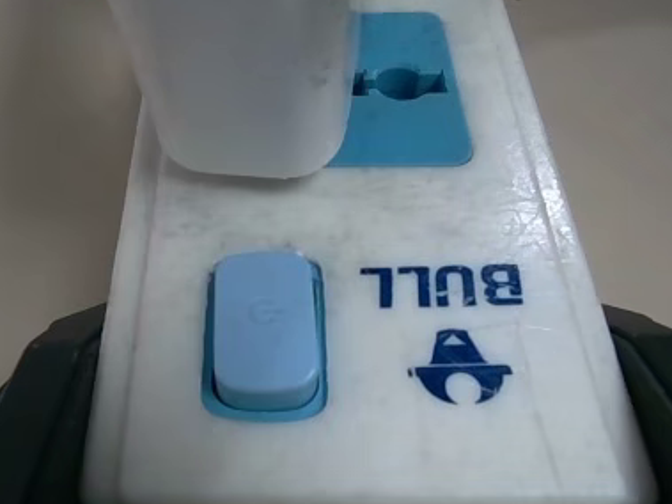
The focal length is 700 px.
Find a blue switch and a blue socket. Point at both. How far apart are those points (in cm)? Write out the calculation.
Blue switch: pixel (265, 334), depth ~ 7.3 cm
Blue socket: pixel (412, 93), depth ~ 10.4 cm
Offset in the image plane ~ 4.0 cm
Depth offset = 10.4 - 7.3 = 3.1 cm
Distance = sqrt(offset in the image plane**2 + depth offset**2) = sqrt(4.0**2 + 3.1**2) = 5.1 cm
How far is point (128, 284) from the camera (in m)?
0.081
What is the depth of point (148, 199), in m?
0.089
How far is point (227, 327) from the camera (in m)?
0.074
